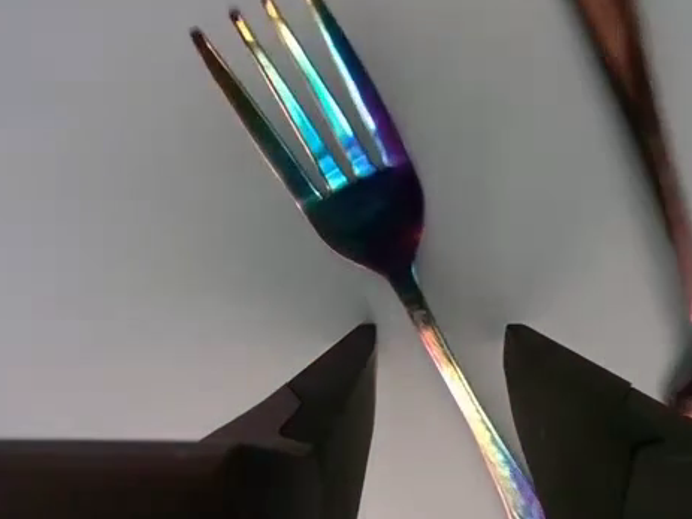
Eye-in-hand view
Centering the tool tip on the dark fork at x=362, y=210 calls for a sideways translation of 1.6 centimeters to the left.
